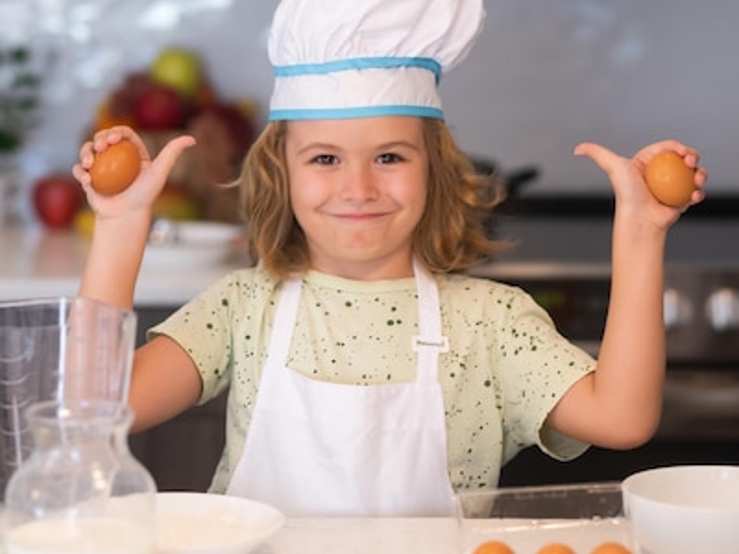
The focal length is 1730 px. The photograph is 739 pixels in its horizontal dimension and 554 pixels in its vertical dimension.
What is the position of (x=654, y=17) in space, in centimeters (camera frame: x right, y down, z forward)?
(55, -50, 338)

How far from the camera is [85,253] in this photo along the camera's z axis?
306 centimetres

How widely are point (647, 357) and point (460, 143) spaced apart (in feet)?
5.81

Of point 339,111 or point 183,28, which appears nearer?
point 339,111

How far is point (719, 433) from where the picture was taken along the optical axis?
2.90 m

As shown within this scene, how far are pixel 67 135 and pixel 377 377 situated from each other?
1.72 metres

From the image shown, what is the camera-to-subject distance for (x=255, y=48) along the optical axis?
340 cm

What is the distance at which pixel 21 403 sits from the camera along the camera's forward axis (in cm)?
132

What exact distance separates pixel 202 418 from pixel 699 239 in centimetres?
96

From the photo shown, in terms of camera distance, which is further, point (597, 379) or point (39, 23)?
point (39, 23)

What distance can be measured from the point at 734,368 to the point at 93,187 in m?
1.49

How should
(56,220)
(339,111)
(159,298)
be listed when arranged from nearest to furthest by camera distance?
(339,111) < (159,298) < (56,220)

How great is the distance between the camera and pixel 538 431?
1.83 m

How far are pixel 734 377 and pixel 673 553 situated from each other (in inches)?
60.1

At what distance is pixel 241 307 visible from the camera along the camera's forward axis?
6.39 ft

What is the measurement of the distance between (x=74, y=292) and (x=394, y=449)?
3.54 ft

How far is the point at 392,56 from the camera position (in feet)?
5.83

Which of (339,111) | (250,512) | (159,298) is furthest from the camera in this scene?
(159,298)

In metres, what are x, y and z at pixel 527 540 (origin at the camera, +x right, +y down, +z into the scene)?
(0.13, 0.21, 1.40)

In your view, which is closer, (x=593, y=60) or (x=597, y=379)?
(x=597, y=379)

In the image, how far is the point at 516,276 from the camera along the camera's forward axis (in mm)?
2854

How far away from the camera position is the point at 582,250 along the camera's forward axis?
303cm

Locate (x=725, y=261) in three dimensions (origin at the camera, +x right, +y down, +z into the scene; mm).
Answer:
(592, -26, 2888)
